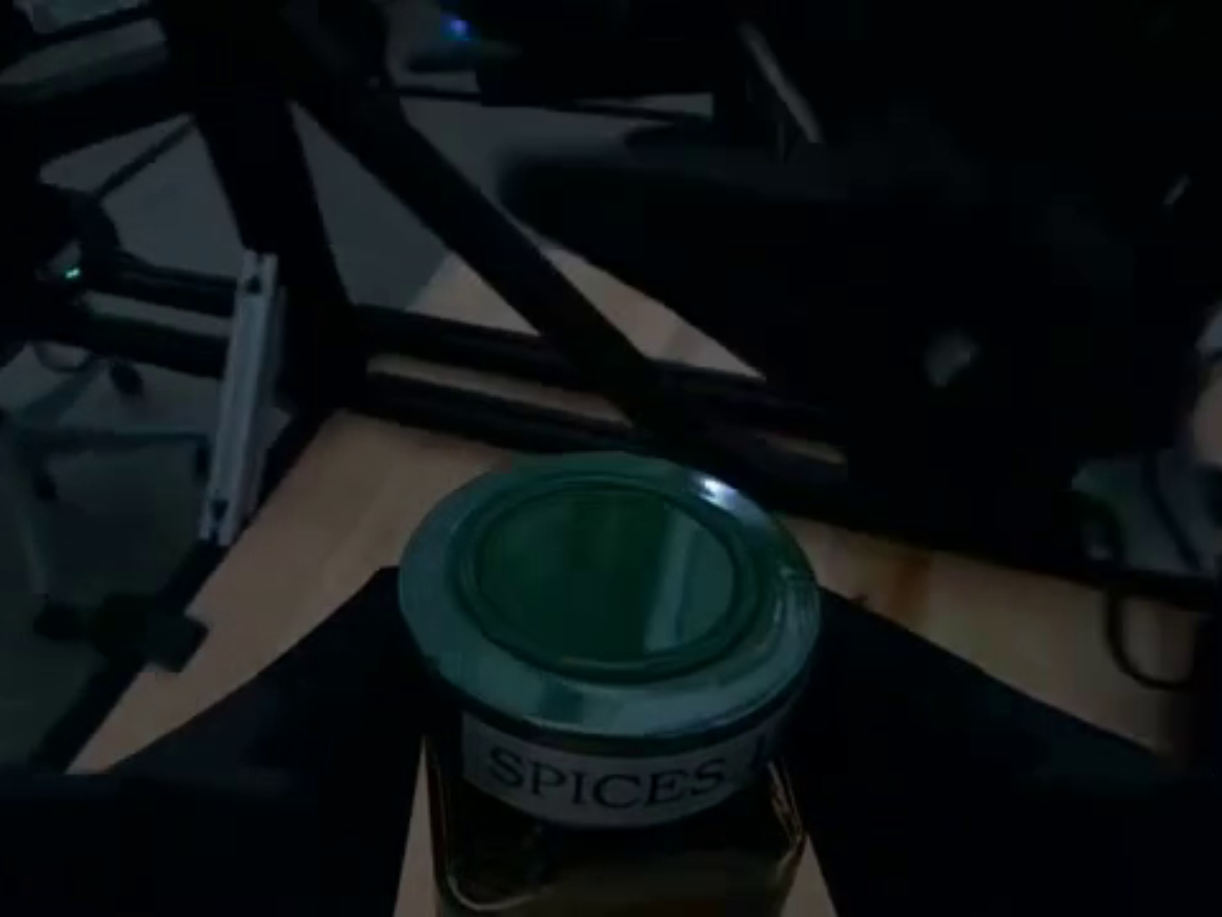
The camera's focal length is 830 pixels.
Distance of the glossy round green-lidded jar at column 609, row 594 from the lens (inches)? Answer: Approx. 3.4 in
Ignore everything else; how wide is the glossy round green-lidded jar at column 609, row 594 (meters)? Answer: Approx. 0.040 m
